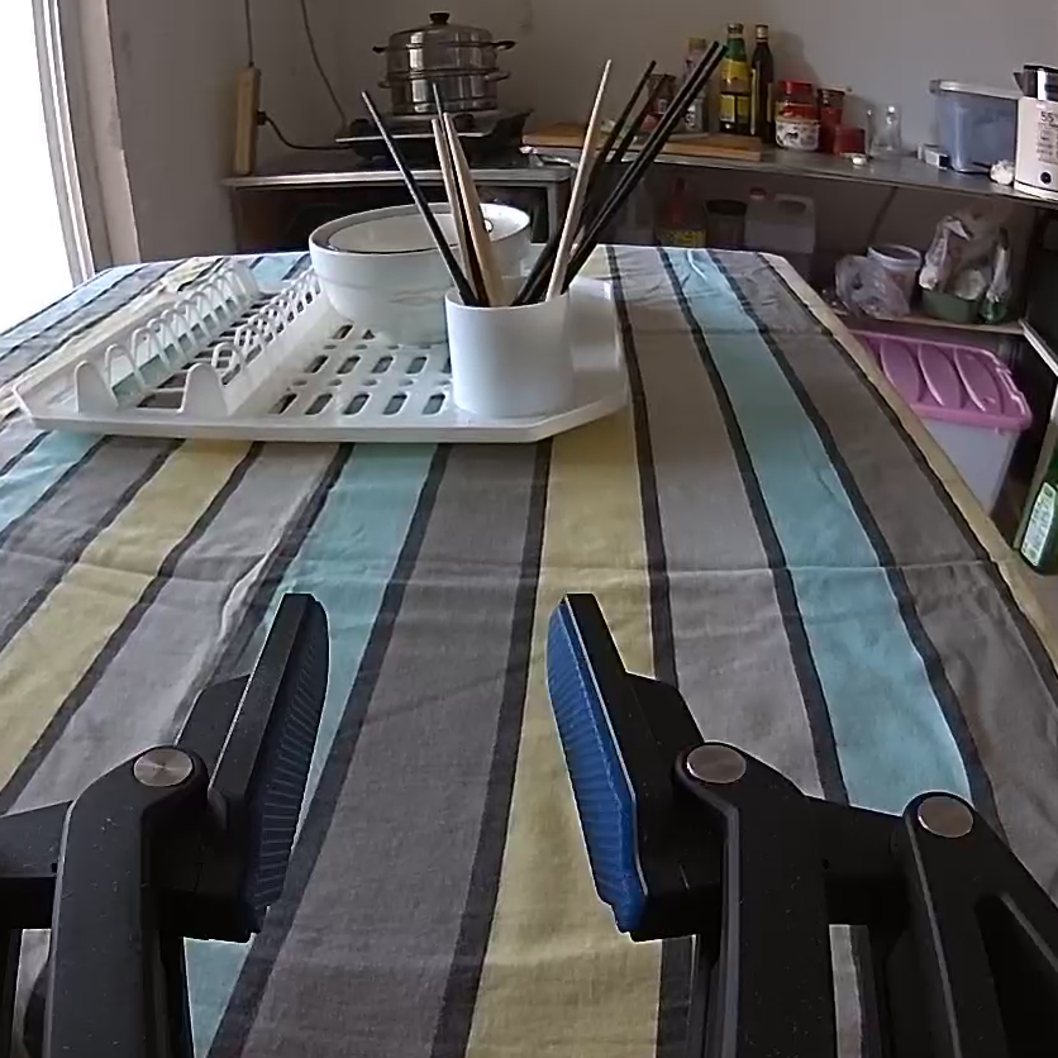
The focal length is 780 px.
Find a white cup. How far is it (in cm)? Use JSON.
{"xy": [510, 353], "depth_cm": 38.9}
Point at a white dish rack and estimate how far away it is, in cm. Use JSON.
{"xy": [243, 392], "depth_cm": 45.5}
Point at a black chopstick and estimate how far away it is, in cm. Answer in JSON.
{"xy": [468, 301], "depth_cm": 41.8}
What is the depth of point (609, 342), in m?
0.48
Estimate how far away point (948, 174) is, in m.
1.19
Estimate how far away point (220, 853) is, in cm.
6.8
